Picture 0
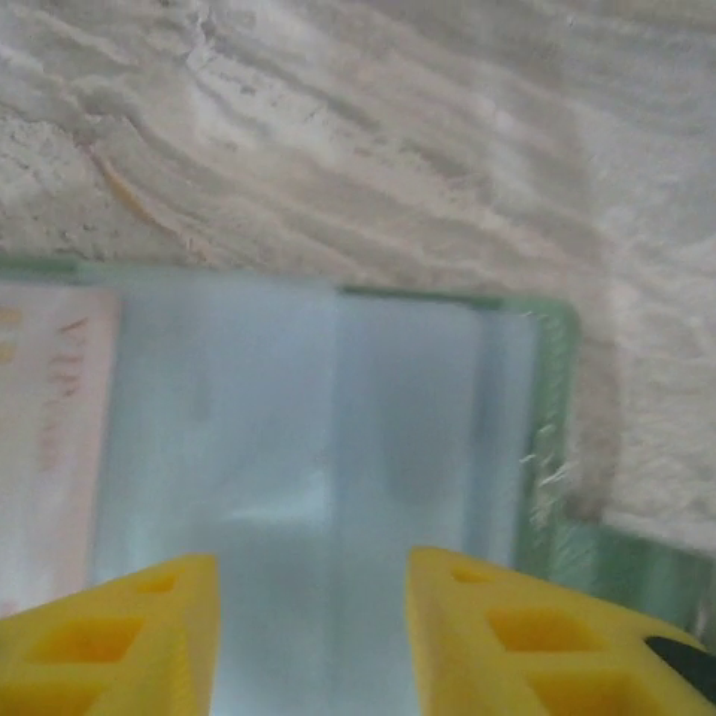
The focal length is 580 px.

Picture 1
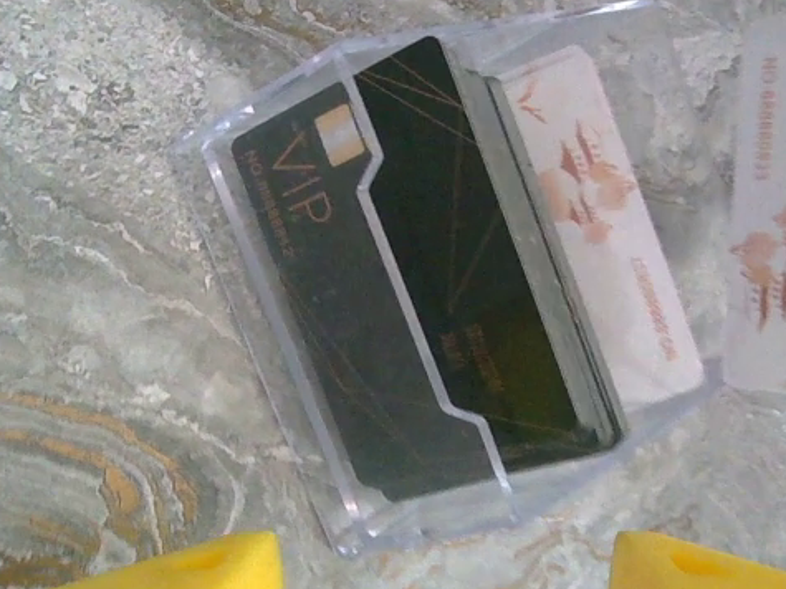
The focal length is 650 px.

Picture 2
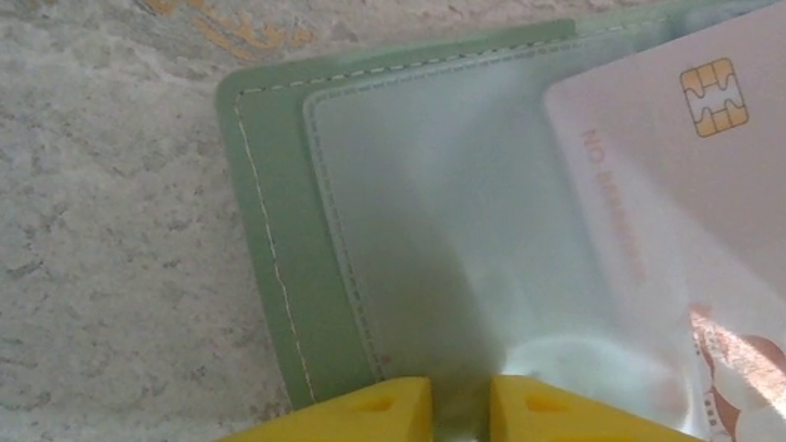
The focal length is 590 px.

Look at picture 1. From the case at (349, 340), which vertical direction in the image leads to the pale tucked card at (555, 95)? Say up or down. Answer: up
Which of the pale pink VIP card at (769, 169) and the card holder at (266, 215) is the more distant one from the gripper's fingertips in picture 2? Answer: pale pink VIP card
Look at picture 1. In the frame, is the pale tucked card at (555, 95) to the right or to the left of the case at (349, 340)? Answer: right
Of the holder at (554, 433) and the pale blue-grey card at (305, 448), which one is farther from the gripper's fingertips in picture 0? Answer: holder
